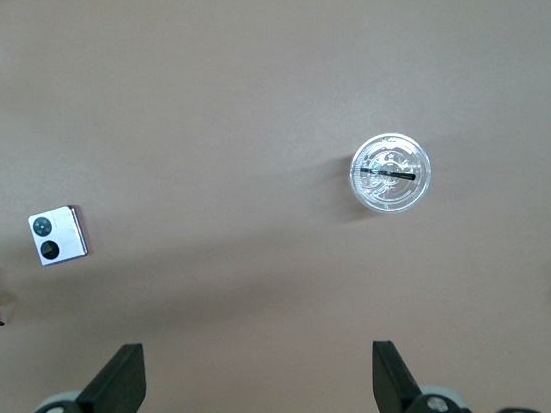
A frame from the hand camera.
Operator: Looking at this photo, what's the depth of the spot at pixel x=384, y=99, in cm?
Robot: around 59.3 centimeters
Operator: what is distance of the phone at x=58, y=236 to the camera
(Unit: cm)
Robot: around 64.4 centimeters
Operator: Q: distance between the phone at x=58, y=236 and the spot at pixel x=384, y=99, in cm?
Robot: around 57.2 centimeters
